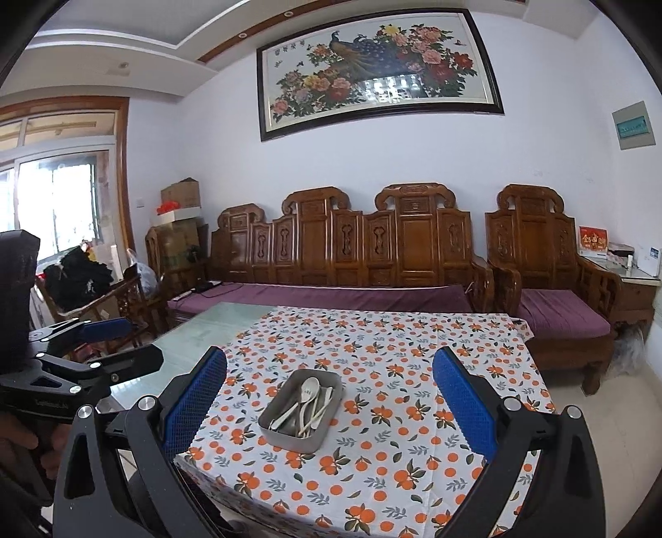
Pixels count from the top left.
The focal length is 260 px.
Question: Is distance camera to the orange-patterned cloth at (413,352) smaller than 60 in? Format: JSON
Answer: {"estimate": true}

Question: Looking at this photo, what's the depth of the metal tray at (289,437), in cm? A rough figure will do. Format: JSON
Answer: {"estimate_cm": 39}

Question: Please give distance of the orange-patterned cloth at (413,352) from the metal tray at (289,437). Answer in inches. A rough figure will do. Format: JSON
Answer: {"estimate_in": 18}

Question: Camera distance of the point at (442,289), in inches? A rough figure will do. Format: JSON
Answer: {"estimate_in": 55}

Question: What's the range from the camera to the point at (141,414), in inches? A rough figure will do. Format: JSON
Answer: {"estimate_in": 2}

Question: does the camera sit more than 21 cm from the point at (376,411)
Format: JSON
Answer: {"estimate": true}

